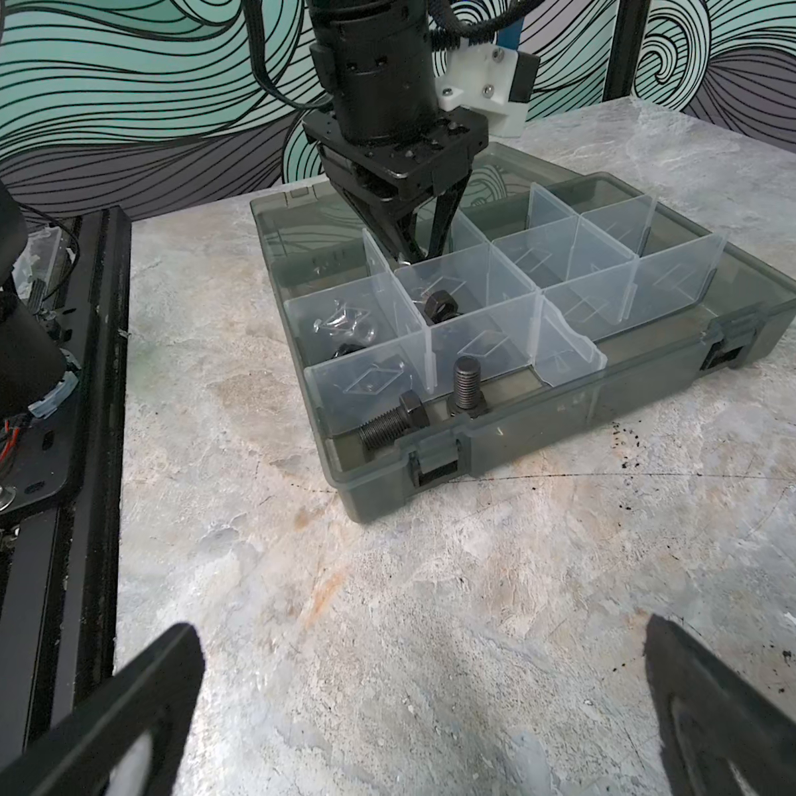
shift to point the fingers at the grey-green organizer box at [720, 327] - right by 0.175 m, up by 0.003 m
the black nut at [441, 305] distance (gripper tips) - 0.242 m
